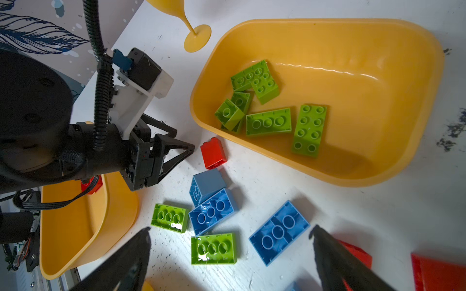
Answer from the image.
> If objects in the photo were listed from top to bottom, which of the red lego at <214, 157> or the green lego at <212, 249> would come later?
the green lego
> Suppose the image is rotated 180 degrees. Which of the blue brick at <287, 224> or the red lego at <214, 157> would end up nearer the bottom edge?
the red lego
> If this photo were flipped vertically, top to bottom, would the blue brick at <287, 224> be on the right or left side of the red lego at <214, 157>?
right
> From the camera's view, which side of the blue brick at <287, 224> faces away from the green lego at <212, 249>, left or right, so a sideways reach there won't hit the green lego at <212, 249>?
right
